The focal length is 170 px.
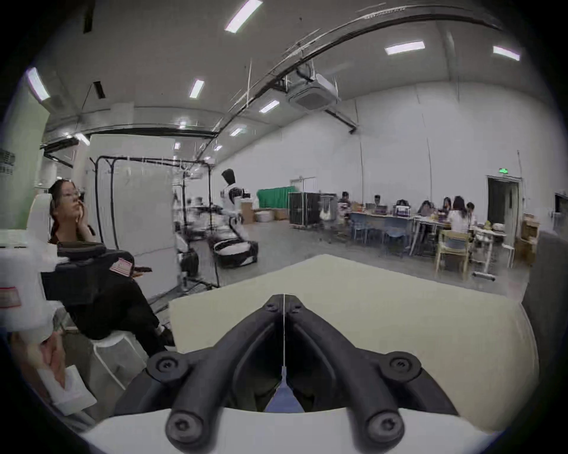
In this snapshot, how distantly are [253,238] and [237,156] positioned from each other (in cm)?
843.7

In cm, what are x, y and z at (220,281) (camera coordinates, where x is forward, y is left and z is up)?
(211.3, 86.0, -73.8)

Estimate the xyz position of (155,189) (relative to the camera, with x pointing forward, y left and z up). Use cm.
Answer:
(139.4, 134.0, 39.9)

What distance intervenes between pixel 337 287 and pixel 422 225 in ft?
11.475

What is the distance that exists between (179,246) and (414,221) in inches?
170.57

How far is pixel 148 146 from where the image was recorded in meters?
1.178

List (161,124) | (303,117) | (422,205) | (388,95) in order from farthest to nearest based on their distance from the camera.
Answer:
(303,117), (161,124), (388,95), (422,205)

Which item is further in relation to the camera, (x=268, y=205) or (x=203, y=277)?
(x=268, y=205)

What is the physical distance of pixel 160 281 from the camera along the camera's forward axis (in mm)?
1473

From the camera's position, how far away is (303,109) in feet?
11.149

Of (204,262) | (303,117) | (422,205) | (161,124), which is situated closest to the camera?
(204,262)

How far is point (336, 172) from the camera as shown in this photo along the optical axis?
21.437ft

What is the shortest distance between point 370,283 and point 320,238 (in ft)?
11.340

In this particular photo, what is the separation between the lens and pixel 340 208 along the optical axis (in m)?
3.947

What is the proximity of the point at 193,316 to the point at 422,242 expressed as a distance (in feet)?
15.234

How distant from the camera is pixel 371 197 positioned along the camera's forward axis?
5.541 metres

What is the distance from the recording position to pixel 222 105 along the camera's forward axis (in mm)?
5473

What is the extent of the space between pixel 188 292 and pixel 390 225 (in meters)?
3.317

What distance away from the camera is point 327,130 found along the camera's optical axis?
6.527m

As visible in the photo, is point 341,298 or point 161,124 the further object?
point 161,124

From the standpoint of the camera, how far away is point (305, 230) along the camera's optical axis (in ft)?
19.180

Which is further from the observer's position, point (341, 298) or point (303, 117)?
point (303, 117)

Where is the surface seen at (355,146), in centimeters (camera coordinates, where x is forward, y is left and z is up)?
(571.1, -278.1, 315.6)
